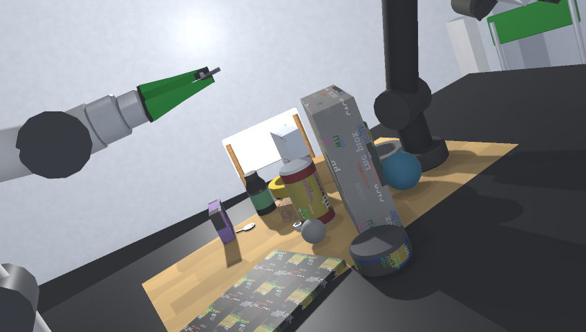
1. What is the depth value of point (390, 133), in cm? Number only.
119.1
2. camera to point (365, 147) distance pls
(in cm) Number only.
68.2
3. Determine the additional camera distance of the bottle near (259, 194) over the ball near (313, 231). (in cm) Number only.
22.7
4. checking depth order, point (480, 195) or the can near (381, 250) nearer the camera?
can near (381, 250)
